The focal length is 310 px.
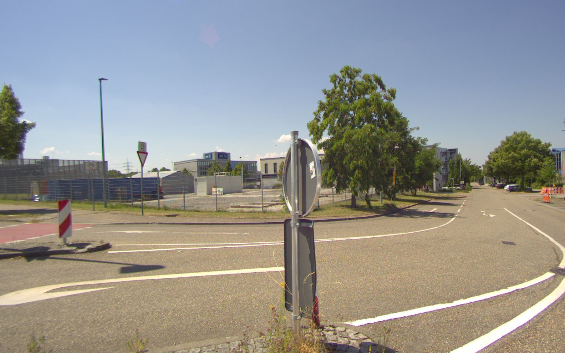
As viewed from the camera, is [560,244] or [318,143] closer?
[560,244]

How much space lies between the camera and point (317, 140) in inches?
812

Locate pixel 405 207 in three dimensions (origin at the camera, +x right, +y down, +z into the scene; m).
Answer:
(8.71, 2.09, 21.65)

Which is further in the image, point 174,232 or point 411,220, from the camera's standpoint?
point 411,220

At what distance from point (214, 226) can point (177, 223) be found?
1726 millimetres

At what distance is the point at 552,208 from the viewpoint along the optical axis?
76.0ft

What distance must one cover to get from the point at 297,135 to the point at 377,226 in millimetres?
9500

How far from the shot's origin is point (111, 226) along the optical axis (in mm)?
10540

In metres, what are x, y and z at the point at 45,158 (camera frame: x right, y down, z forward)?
(-60.05, -4.43, 78.86)

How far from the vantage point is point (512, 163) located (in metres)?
58.7

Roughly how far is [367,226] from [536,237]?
5.16 metres

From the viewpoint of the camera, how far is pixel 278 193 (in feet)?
8.84

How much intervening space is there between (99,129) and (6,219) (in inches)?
294

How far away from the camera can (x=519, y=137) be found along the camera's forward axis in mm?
59681

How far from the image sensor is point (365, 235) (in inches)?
344

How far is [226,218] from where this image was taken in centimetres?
1277

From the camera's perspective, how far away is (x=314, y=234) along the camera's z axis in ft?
29.0

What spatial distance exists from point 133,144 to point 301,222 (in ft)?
28.0

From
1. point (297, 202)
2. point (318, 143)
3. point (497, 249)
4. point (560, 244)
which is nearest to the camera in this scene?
point (297, 202)

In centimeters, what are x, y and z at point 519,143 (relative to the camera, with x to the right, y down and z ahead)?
(4562, -614, 5877)

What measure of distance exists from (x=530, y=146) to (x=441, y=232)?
215ft

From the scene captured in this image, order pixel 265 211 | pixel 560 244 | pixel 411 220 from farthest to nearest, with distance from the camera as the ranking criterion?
pixel 265 211
pixel 411 220
pixel 560 244

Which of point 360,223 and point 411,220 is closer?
point 360,223
